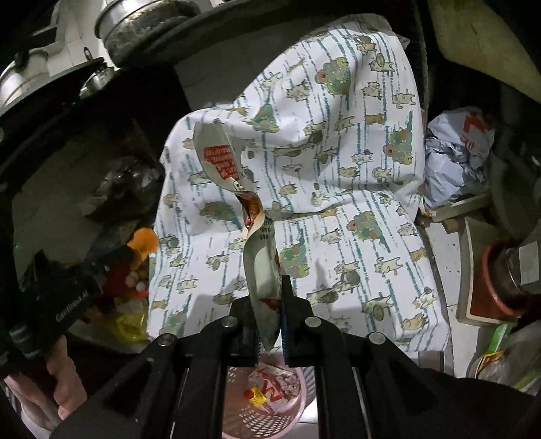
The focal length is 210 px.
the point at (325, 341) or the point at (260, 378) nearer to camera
The point at (325, 341).

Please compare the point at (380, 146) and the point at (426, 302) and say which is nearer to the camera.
The point at (426, 302).

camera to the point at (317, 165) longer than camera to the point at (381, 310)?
Yes.

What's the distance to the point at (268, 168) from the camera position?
Around 39.5 centimetres.

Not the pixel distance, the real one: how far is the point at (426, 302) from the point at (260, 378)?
Around 46.7 centimetres.

